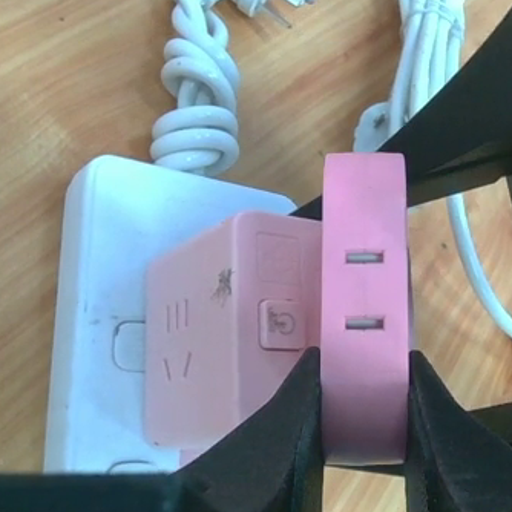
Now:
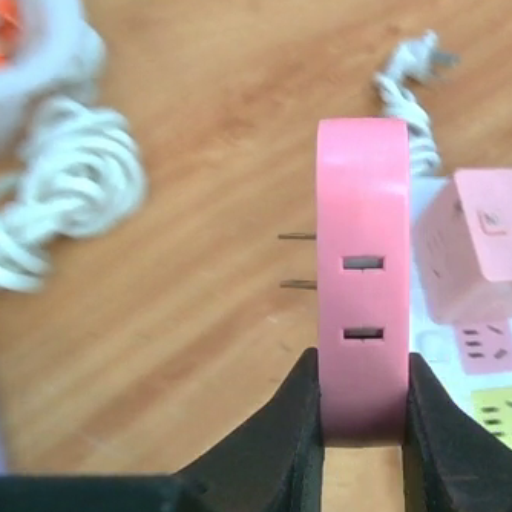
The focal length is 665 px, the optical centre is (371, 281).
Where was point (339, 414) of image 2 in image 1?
moved
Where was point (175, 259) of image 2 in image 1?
out of view
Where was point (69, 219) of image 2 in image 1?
out of view
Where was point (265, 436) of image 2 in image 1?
on the gripper
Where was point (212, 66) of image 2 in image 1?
out of view
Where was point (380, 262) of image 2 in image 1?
moved
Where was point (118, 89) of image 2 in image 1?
out of view
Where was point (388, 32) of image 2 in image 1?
out of view
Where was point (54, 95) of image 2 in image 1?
out of view
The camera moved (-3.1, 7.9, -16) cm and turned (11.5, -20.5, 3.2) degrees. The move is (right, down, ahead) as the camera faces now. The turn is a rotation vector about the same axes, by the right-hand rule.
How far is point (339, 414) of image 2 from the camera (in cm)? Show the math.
Same point in image 1: it moved, so can't triangulate
Depth ≈ 11.9 cm
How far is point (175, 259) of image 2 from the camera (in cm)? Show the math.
Same point in image 1: out of view, so can't triangulate
Depth ≈ 34.6 cm
